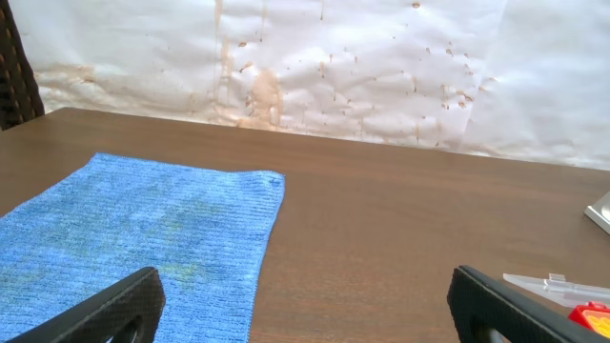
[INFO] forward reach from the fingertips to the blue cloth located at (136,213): 8.8 inches.
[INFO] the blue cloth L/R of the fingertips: Left.
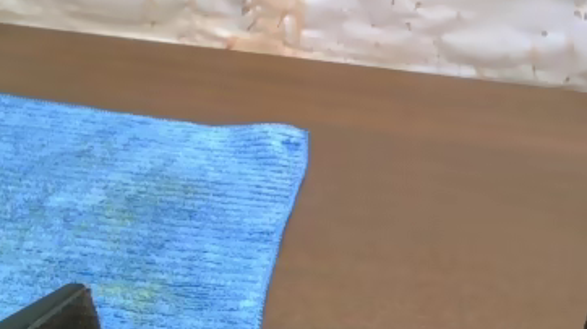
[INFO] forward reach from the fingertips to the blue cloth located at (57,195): 8.9 inches.
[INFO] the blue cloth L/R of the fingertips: Left.
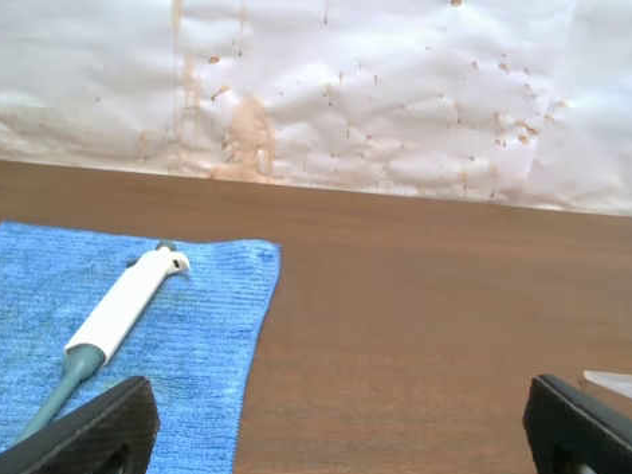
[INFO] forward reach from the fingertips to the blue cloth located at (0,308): 7.9 inches.
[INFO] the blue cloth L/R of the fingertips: Left.
